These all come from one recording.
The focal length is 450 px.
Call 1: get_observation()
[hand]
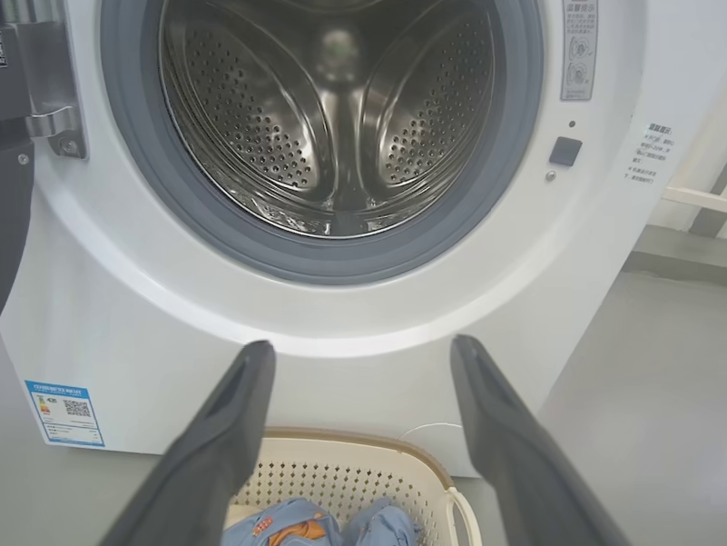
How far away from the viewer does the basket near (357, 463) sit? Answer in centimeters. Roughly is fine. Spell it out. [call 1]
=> Fifty centimetres.
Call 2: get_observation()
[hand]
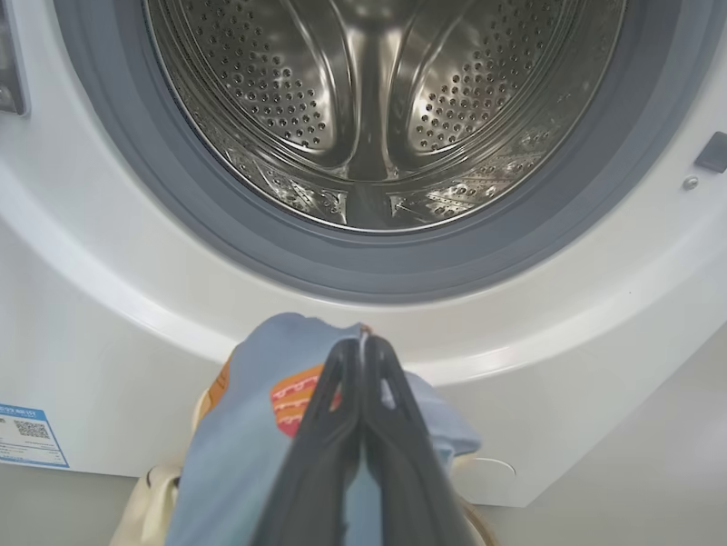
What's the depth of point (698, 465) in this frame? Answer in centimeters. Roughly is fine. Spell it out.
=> Sixty-six centimetres.
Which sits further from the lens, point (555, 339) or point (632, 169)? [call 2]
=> Point (555, 339).
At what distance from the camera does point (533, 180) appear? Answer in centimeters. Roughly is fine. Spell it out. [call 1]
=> Thirty-eight centimetres.
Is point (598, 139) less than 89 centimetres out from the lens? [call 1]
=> Yes.
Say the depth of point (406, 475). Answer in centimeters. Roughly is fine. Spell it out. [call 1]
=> Forty-nine centimetres.
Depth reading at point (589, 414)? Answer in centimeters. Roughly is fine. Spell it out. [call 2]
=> Forty-one centimetres.
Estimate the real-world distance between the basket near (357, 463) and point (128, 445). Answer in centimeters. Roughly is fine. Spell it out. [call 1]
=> Twenty-seven centimetres.
